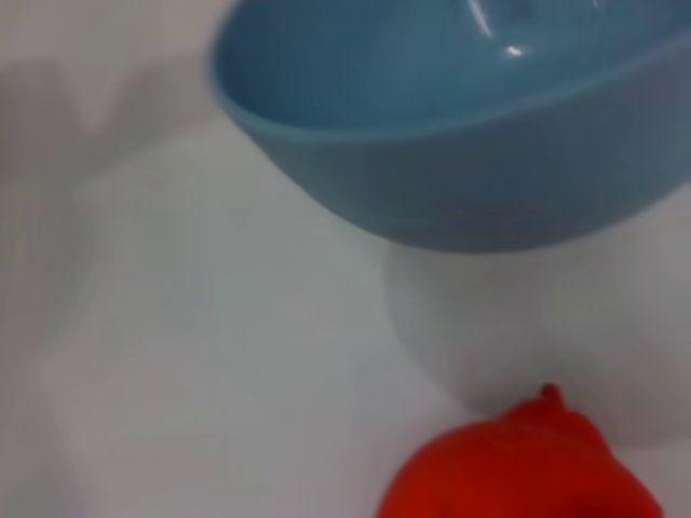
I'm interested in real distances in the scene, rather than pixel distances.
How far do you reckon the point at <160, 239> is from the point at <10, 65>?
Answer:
0.158m or so.
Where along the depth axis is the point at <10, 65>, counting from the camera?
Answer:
The depth is 0.350m.
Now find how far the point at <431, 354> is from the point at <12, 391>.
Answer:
Roughly 0.150m in a straight line.
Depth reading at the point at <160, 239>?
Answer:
0.274m.
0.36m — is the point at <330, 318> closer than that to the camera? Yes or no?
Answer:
yes
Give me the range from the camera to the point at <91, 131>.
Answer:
Somewhere near 0.316m.
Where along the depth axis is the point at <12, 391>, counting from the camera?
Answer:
It's about 0.236m away.
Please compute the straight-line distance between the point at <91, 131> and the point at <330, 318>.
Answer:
I'd say 0.160m.
